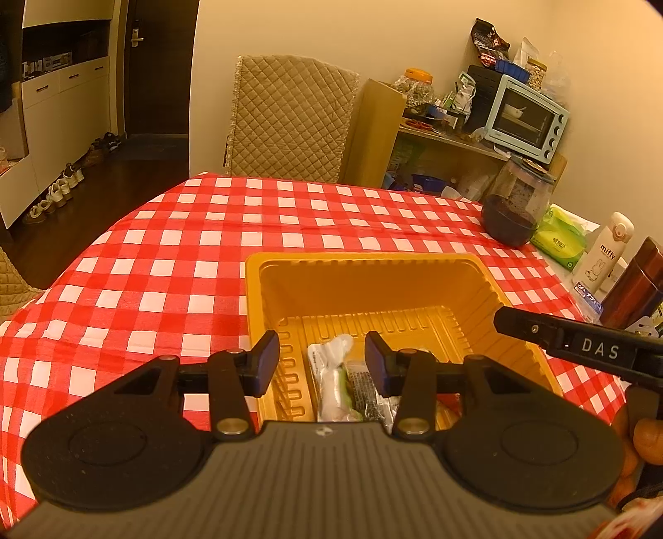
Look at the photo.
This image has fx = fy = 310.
The 3D distance between the quilted chair at x=290, y=120 and pixel x=500, y=207 comes to 77.7 centimeters.
The distance between the camera and the quilted chair at x=290, y=120 comes out to 100.9 centimeters.
From where the picture was taken, the red-checked cloth at x=166, y=257 is about 34.9 centimeters away.
The picture puts the tray at x=365, y=261 at a depth of 30.8 centimeters.
Comparing the white-and-green wrapper at x=332, y=382 and pixel x=434, y=28, the smaller distance from the camera belongs to the white-and-green wrapper at x=332, y=382.
